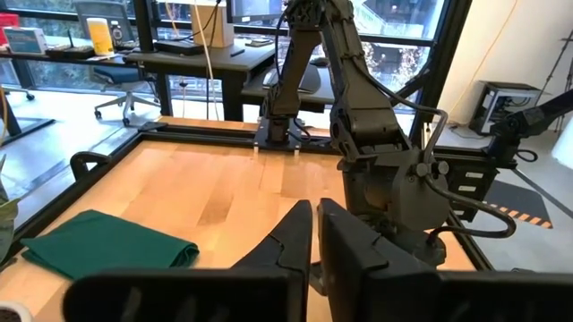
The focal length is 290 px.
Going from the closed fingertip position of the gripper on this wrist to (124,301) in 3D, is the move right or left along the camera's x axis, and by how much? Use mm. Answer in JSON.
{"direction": "left", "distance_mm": 31}

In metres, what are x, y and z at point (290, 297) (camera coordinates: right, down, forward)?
(0.000, 0.017, 0.038)

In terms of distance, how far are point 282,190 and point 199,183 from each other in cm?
18.1

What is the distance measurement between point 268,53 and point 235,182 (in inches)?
31.58

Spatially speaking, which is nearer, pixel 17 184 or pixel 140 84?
pixel 17 184

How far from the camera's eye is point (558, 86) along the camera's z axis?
9.817 ft

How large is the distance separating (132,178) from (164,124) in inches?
9.81

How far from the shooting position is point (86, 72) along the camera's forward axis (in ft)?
10.67

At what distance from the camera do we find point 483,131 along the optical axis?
3.05m

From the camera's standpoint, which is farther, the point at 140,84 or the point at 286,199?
the point at 140,84

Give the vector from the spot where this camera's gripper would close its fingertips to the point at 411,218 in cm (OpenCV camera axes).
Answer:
(10.9, 3.4, 17.2)

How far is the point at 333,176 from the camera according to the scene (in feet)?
2.29

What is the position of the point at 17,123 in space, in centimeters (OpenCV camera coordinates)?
(-237.9, -35.2, 251.1)

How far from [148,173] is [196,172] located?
104mm

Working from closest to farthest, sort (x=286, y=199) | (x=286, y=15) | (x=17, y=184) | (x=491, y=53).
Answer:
1. (x=286, y=15)
2. (x=286, y=199)
3. (x=17, y=184)
4. (x=491, y=53)

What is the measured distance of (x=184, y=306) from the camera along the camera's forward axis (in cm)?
3.6

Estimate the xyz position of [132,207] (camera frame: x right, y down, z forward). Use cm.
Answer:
(-29.6, 8.3, 54.2)

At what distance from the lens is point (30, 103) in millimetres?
3137

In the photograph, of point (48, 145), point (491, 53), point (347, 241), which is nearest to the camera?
point (347, 241)

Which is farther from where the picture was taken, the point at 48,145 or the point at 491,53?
the point at 491,53

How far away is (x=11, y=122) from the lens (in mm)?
2469

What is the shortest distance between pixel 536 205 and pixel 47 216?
2838 mm

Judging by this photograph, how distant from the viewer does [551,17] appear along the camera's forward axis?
2.75m

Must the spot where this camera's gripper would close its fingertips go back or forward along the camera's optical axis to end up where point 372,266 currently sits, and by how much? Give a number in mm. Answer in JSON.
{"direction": "back", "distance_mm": 50}

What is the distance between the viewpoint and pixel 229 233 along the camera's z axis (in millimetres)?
505

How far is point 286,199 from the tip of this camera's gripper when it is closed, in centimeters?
49.8

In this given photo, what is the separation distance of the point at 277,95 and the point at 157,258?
42.1 centimetres
